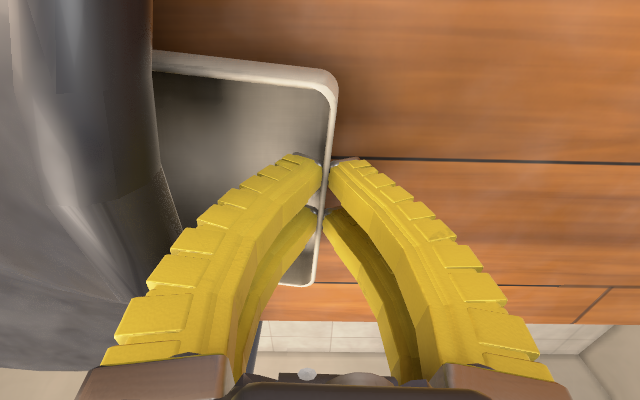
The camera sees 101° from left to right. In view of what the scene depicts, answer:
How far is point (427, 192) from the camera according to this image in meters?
0.192

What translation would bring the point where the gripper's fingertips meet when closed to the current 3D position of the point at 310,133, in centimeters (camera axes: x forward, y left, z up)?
(0.3, 0.7, 3.4)

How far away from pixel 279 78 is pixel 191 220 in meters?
0.135

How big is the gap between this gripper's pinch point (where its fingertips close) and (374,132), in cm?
5.4

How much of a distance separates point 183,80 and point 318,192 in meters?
0.096

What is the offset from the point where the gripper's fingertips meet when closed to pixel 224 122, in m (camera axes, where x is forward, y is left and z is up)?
(0.003, 0.055, 0.040)

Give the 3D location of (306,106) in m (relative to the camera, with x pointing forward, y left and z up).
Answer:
(0.141, 0.007, 0.050)

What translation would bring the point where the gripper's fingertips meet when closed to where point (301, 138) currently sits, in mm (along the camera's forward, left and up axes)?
(5, 12, 32)

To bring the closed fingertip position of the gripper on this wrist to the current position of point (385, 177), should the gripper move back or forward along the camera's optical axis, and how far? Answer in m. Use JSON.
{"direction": "back", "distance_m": 0.026}

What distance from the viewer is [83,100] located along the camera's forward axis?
6.5 centimetres

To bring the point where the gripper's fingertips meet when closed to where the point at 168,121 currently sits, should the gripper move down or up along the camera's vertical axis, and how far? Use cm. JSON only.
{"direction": "up", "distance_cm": 4.2}

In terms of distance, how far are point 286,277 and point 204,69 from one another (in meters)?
0.131

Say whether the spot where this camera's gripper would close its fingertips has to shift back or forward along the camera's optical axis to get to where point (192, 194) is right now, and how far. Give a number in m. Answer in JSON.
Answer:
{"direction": "forward", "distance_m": 0.035}

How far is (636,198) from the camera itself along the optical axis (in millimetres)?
195

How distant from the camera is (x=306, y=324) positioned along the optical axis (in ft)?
5.552

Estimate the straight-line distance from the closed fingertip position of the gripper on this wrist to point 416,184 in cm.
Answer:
7.9

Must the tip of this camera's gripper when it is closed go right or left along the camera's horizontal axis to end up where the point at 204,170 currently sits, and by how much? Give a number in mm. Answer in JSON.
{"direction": "left", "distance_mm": 75}

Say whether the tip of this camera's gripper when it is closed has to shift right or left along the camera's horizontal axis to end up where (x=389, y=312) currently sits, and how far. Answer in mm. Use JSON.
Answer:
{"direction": "right", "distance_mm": 25}

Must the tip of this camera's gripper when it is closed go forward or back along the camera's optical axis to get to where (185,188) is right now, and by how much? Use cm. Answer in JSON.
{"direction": "forward", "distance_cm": 3.2}

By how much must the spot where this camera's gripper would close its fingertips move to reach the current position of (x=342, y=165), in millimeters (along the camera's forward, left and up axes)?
(-18, -9, 13)
